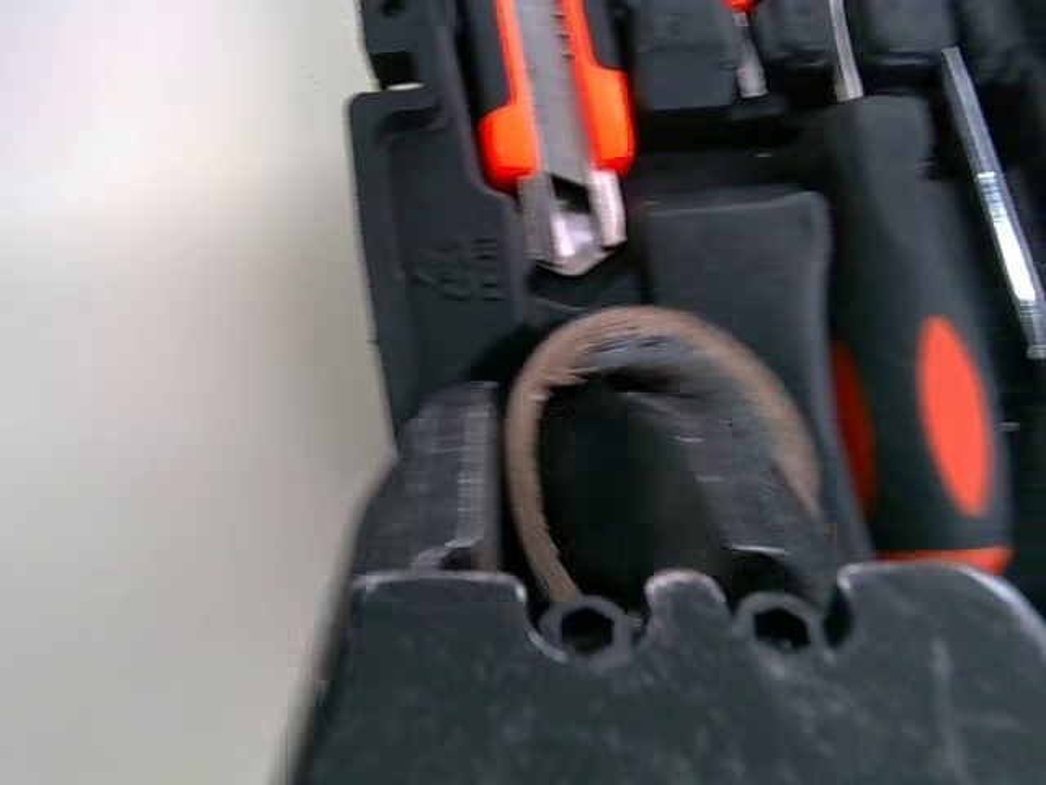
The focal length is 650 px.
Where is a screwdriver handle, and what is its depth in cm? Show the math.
Location: (917, 393)
Endpoints: (836, 350), (976, 327)
Size in the image = sqrt((976 - 836)^2 + (350 - 327)^2) = 142 px
Actual size ≈ 2.4 cm
Depth = focal length * actual size / size in the image = 650 * 2.4 / 142 = 11.0 cm
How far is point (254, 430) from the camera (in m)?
0.131
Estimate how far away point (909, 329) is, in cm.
11.1
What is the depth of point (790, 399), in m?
0.106
